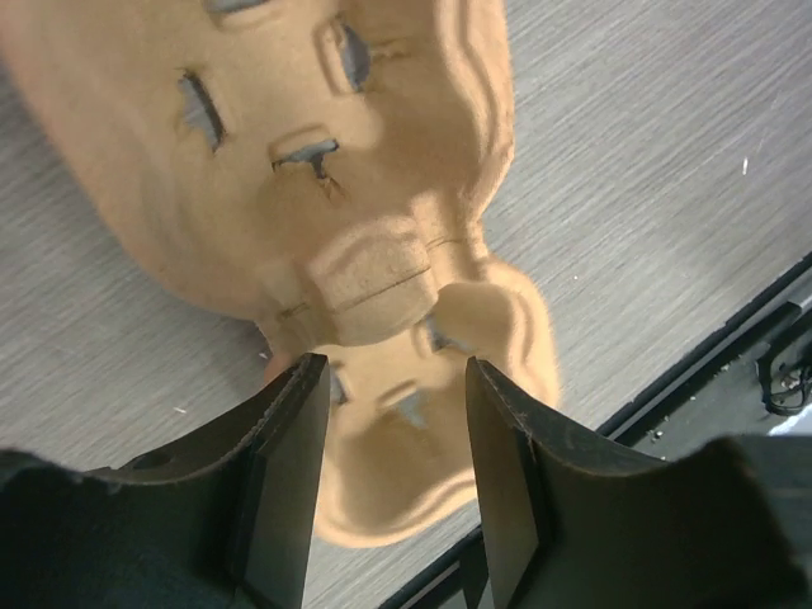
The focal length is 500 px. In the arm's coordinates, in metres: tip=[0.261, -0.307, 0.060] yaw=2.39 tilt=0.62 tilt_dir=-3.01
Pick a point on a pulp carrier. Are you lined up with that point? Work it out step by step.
Pulp carrier: pixel (319, 152)
Spot straight below the gripper: (381, 351)
Gap right in the image ≈ -0.011 m
Gap up in the image ≈ 0.059 m
Image right, in the arm's axes = (cos(yaw), sin(yaw)) = (cos(2.39), sin(2.39)) = (-0.731, 0.683)
Image up, in the arm's axes = (-sin(yaw), cos(yaw)) = (-0.683, -0.731)
Move = gap right × image right + gap up × image up = -0.011 × (-0.731, 0.683) + 0.059 × (-0.683, -0.731) = (-0.032, -0.051) m
Target = tip + move = (0.261, -0.307) + (-0.032, -0.051) = (0.229, -0.358) m
Length of the move = √((-0.032)² + (-0.051)²) = 0.060 m
Lined up (within 0.02 m)? 0.060 ≥ 0.02, so no
